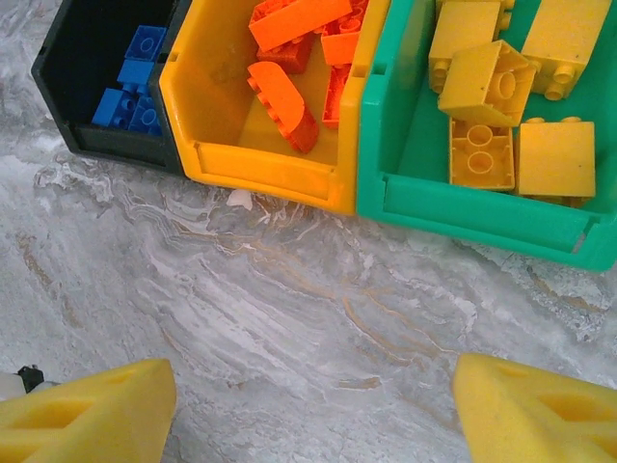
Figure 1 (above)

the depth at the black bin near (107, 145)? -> Looks like 27.9 cm.
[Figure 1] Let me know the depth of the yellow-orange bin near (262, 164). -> Close to 22.3 cm.
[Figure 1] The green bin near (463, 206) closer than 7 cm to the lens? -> No.
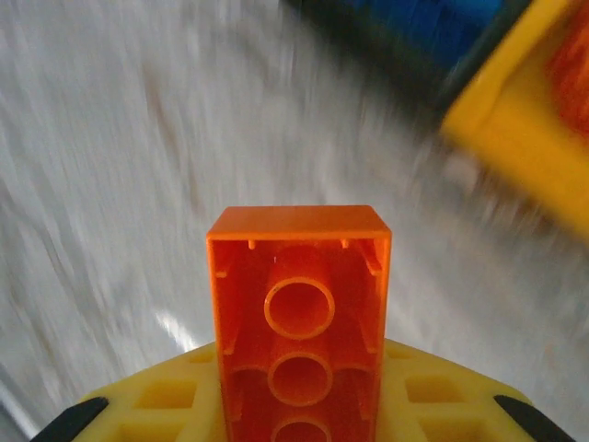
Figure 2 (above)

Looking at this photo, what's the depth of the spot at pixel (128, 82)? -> I'd estimate 25.6 cm.
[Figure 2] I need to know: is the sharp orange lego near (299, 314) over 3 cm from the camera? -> Yes.
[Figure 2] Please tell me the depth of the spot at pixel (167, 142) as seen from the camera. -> The depth is 24.4 cm.
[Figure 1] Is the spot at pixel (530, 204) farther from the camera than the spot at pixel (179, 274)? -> No.
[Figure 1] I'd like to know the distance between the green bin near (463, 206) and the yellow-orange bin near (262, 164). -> Looks like 11.4 cm.
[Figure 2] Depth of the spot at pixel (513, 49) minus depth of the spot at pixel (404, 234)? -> Around -6.0 cm, I think.
